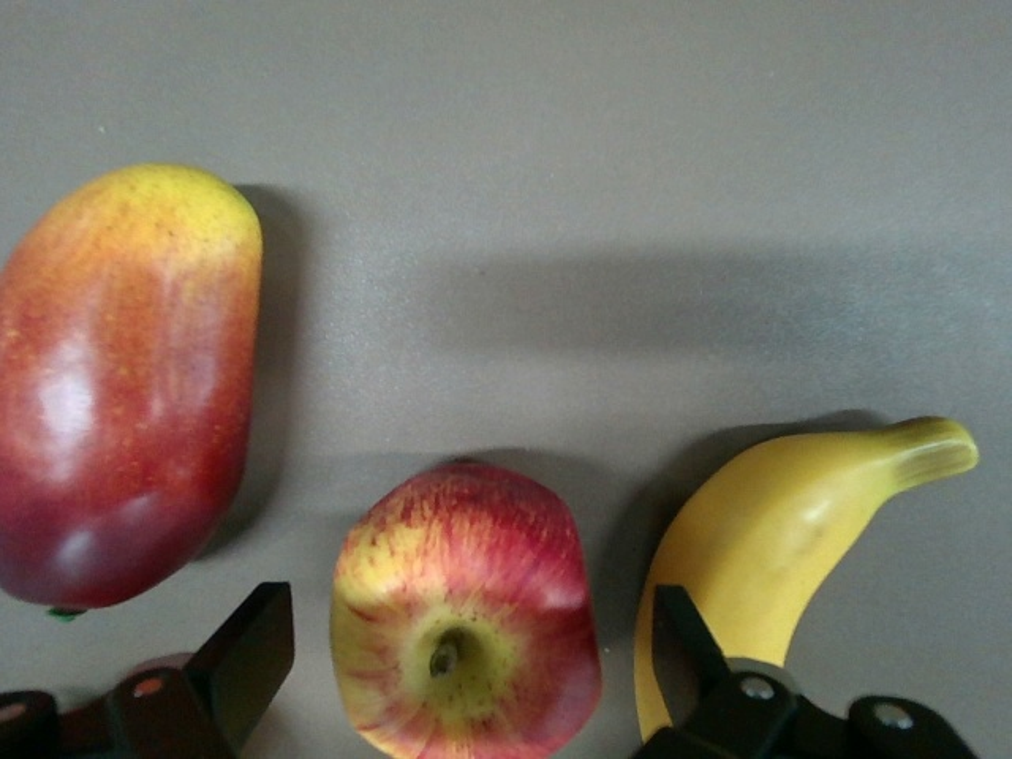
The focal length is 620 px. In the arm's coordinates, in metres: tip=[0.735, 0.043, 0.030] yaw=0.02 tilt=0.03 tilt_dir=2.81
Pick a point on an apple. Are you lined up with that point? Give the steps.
Apple: pixel (467, 619)
Going straight down, the gripper lands at: (472, 618)
Gap right in the image ≈ 0.002 m
Gap up in the image ≈ 0.013 m
Image right, in the arm's axes = (cos(yaw), sin(yaw)) = (cos(0.02), sin(0.02)) = (1.000, 0.020)
Image up, in the arm's axes = (-sin(yaw), cos(yaw)) = (-0.020, 1.000)
Move = gap right × image right + gap up × image up = 0.002 × (1.000, 0.020) + 0.013 × (-0.020, 1.000) = (0.002, 0.013) m
New position = tip + move = (0.735, 0.043) + (0.002, 0.013) = (0.737, 0.056) m
Length of the move = √(0.002² + 0.013²) = 0.013 m
Lined up (within 0.02 m)? 0.013 < 0.02, so yes
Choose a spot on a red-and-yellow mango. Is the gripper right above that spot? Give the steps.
Red-and-yellow mango: pixel (125, 381)
Going straight down, the gripper lands at: (472, 618)
Gap right in the image ≈ -0.076 m
Gap up in the image ≈ 0.067 m
Image right, in the arm's axes = (cos(yaw), sin(yaw)) = (cos(0.02), sin(0.02)) = (1.000, 0.020)
Image up, in the arm's axes = (-sin(yaw), cos(yaw)) = (-0.020, 1.000)
Move = gap right × image right + gap up × image up = -0.076 × (1.000, 0.020) + 0.067 × (-0.020, 1.000) = (-0.077, 0.065) m
New position = tip + move = (0.735, 0.043) + (-0.077, 0.065) = (0.658, 0.108) m
Length of the move = √((-0.077)² + 0.065²) = 0.101 m
Lined up (within 0.02 m)? 0.101 ≥ 0.02, so no
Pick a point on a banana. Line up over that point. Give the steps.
Banana: pixel (791, 546)
Going straight down, the gripper lands at: (472, 618)
Gap right in the image ≈ 0.084 m
Gap up in the image ≈ 0.018 m
Image right, in the arm's axes = (cos(yaw), sin(yaw)) = (cos(0.02), sin(0.02)) = (1.000, 0.020)
Image up, in the arm's axes = (-sin(yaw), cos(yaw)) = (-0.020, 1.000)
Move = gap right × image right + gap up × image up = 0.084 × (1.000, 0.020) + 0.018 × (-0.020, 1.000) = (0.084, 0.020) m
New position = tip + move = (0.735, 0.043) + (0.084, 0.020) = (0.819, 0.063) m
Length of the move = √(0.084² + 0.020²) = 0.086 m
Lined up to begin with (within 0.02 m)? 0.086 ≥ 0.02, so no
